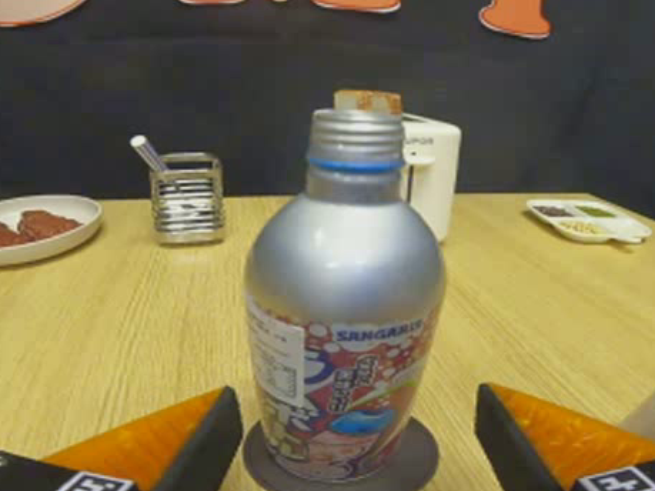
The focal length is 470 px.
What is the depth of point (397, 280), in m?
0.154
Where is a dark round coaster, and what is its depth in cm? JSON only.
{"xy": [341, 480], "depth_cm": 20.5}
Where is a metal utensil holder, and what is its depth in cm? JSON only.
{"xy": [187, 199], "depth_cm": 52.5}
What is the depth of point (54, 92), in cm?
72.9
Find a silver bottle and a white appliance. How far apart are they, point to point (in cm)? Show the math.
Silver bottle: at (344, 309), depth ≈ 15.2 cm
White appliance: at (431, 170), depth ≈ 50.0 cm
Gap across the image ≈ 14.4 cm
Depth gap = 50.0 − 15.2 = 34.8 cm
Distance = √(gap across the image² + depth gap²) = √(14.4² + 34.8²) = 37.7 cm
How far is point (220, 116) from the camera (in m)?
0.815
